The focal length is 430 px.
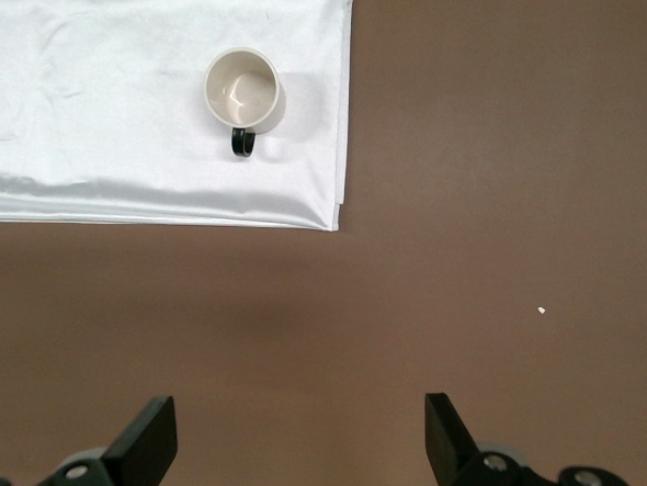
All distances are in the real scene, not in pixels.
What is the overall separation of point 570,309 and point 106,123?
72.3 centimetres

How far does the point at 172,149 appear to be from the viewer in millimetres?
616

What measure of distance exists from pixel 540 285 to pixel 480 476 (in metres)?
0.571

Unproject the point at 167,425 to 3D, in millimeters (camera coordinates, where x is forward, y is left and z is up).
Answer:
(143, 53, -62)

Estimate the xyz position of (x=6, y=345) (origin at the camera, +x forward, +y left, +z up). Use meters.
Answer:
(0.666, 0.499, -0.160)

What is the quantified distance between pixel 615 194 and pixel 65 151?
2.595 ft

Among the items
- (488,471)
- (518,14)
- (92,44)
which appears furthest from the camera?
(92,44)

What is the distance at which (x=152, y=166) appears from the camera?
2.028 feet

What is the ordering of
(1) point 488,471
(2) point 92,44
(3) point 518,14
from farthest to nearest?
(2) point 92,44 > (3) point 518,14 > (1) point 488,471

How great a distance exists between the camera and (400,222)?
23.86 inches

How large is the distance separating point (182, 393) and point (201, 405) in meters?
0.034

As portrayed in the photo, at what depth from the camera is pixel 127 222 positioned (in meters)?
0.630

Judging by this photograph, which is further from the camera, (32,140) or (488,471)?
(32,140)

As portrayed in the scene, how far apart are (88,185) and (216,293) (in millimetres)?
245

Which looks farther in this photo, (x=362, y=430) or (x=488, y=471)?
(x=362, y=430)

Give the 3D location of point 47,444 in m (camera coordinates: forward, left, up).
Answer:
(0.678, 0.443, -0.324)

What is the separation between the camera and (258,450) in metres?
0.654

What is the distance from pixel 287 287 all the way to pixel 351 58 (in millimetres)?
337

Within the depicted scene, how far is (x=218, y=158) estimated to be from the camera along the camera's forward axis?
24.12 inches

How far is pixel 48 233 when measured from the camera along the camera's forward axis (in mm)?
643

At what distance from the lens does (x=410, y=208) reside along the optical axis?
60.3cm

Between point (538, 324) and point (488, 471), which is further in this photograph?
point (538, 324)

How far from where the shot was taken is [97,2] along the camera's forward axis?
0.604 meters
